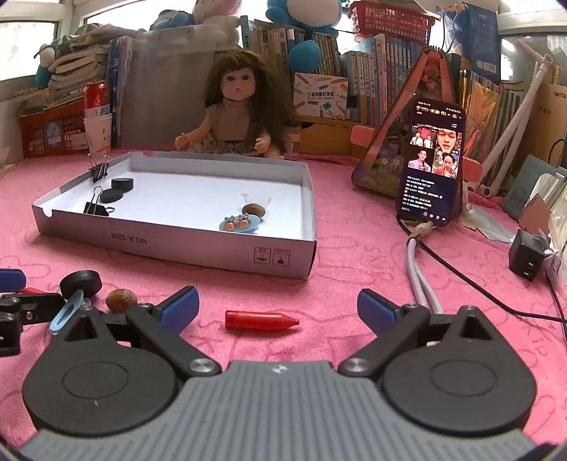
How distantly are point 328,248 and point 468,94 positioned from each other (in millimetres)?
543

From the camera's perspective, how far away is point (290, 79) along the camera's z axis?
510mm

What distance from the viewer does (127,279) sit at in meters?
0.178

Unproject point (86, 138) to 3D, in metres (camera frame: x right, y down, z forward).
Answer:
(-0.508, -0.230, 0.526)

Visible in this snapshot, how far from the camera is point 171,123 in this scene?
54.2 cm

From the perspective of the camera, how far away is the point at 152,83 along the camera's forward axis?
50.9cm

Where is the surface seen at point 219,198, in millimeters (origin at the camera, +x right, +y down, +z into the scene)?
(-77, -35, 323)

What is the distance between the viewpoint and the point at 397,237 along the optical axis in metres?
0.279

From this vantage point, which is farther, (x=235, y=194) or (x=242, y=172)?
(x=242, y=172)

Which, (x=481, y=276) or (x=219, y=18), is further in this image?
(x=219, y=18)

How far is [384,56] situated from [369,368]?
2.075ft

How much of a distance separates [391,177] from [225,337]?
0.337m

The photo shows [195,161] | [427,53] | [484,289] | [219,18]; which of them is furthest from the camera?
[219,18]

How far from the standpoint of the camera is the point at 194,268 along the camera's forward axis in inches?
7.91

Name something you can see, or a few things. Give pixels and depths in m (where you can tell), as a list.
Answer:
- lit phone (431, 166): 0.299 m
- doll (236, 117): 0.465 m
- grey box lid (177, 244): 0.194 m
- black charger (528, 255)

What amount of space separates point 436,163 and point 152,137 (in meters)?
0.579

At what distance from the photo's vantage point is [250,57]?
40.4cm

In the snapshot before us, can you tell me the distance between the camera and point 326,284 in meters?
0.201
